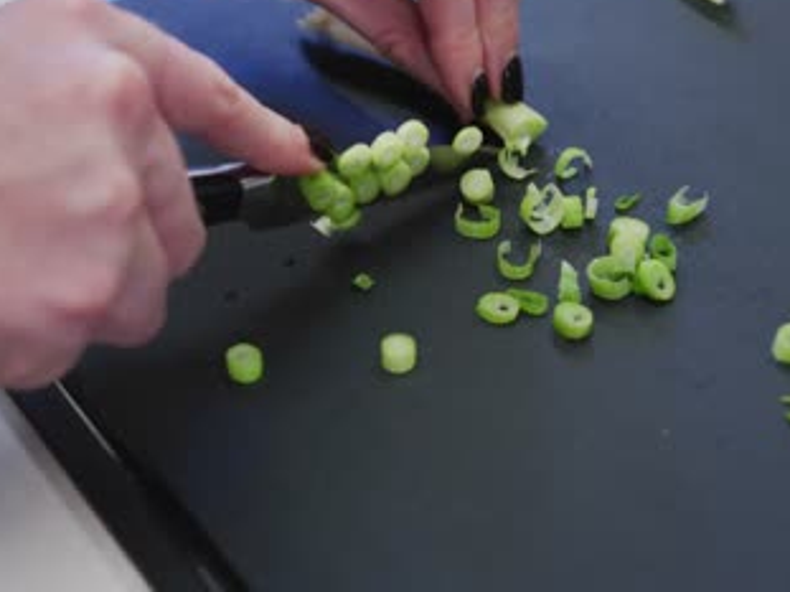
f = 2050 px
Q1. What's the camera depth reading for the knife (cm)? Answer in JSON.
A1. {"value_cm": 75.8}

